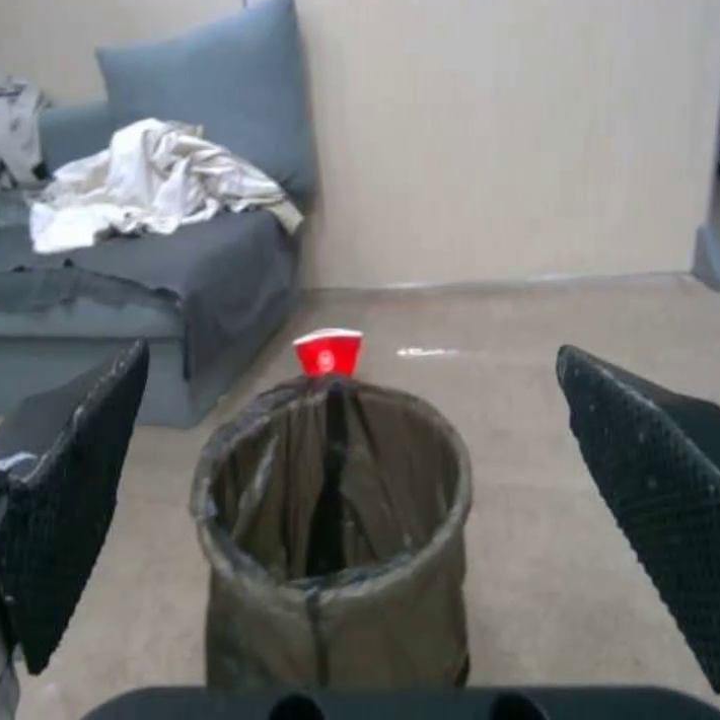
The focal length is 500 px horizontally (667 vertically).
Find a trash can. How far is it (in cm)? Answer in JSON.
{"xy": [333, 493], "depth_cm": 57.4}
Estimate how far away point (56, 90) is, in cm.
175.9
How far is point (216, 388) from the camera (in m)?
1.155
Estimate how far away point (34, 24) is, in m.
1.713
